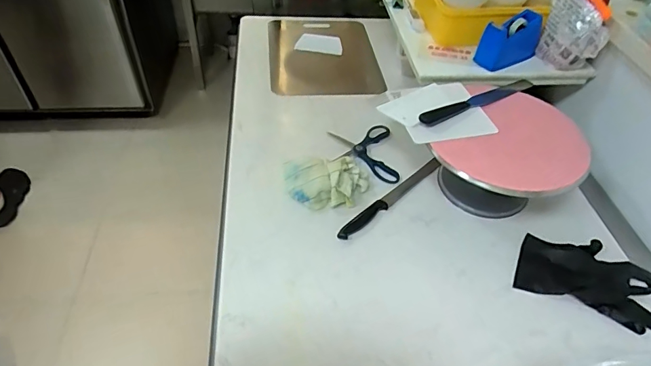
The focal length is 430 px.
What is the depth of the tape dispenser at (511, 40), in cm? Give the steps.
Endpoints: (474, 54), (542, 29)
True size ≈ 15.7 cm
Size in the image = √((542 − 474)² + (54 − 29)²) = 72 px
Depth = focal length × true size ÷ size in the image = 430 × 15.7 ÷ 72 = 93.8 cm
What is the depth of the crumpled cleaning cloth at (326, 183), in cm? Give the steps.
Endpoints: (284, 186), (369, 180)
True size ≈ 17.0 cm
Size in the image = √((369 − 284)² + (186 − 180)²) = 85 px
Depth = focal length × true size ÷ size in the image = 430 × 17.0 ÷ 85 = 86.0 cm
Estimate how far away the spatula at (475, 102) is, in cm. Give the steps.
Endpoints: (420, 122), (514, 87)
True size ≈ 20.1 cm
Size in the image = √((514 − 420)² + (122 − 87)²) = 100 px
Depth = focal length × true size ÷ size in the image = 430 × 20.1 ÷ 100 = 86.4 cm
